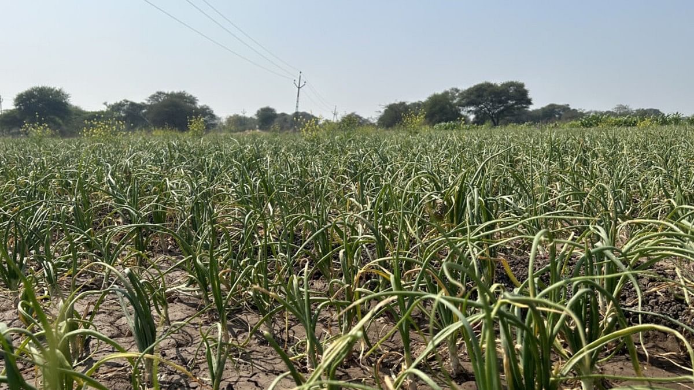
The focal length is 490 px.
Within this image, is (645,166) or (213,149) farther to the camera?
(213,149)

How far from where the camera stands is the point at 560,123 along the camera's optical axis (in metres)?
26.1

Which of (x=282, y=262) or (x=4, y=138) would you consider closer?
(x=282, y=262)

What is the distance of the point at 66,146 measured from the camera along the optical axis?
7.87 metres

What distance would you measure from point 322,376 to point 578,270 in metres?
0.68

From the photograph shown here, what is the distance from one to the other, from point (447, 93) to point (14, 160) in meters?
60.7

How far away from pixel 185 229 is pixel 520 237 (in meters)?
1.68

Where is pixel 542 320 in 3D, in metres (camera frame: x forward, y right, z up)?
(0.87, 0.35, -0.22)

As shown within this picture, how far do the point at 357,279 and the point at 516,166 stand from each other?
9.35ft

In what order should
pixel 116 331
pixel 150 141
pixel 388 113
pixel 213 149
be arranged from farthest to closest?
pixel 388 113 > pixel 150 141 > pixel 213 149 > pixel 116 331

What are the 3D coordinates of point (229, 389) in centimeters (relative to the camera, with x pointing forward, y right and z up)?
(132, -32, -53)

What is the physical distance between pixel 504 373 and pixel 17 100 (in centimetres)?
5834

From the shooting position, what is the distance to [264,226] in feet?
5.61

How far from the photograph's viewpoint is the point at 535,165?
3.21 metres

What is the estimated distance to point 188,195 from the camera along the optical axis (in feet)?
9.23

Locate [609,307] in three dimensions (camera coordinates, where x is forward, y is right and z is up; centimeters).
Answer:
(129, 70, -30)

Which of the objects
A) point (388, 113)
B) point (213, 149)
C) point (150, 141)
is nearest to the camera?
point (213, 149)

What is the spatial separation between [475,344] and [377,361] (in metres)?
0.48

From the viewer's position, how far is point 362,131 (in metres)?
11.3

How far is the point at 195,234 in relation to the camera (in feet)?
6.84

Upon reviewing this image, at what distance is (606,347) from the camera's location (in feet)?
4.53

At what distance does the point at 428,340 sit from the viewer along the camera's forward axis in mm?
1513

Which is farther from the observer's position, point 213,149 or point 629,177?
point 213,149
